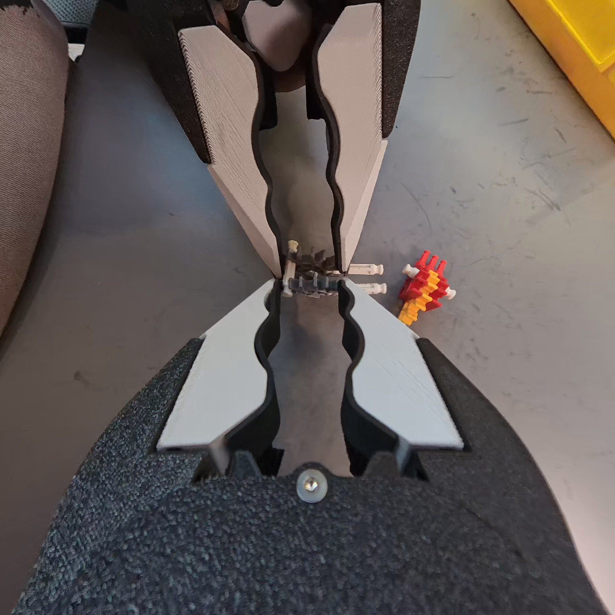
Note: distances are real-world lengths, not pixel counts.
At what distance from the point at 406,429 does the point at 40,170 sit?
0.222 m

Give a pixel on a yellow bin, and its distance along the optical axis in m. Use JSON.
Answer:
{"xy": [584, 56], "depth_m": 0.195}

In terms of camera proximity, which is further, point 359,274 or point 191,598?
point 359,274

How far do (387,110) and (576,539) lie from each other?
0.254 metres

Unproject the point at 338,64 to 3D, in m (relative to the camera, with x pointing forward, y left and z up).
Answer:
(0.103, -0.012, 0.090)

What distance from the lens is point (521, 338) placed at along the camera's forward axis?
0.176 meters

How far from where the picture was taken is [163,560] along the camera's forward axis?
0.139 ft

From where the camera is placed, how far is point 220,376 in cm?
8.0

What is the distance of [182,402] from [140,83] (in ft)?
0.739

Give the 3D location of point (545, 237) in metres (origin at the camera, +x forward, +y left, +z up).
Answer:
(0.191, -0.168, 0.049)

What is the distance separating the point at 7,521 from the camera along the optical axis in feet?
0.453

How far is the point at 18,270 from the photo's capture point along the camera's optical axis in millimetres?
149

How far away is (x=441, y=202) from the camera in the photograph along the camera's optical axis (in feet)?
0.623

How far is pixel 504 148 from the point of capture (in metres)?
0.201

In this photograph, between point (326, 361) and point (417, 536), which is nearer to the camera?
point (417, 536)

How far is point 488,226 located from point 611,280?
95 millimetres

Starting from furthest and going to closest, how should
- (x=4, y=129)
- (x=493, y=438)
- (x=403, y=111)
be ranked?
(x=403, y=111)
(x=4, y=129)
(x=493, y=438)

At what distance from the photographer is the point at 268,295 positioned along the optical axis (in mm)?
119
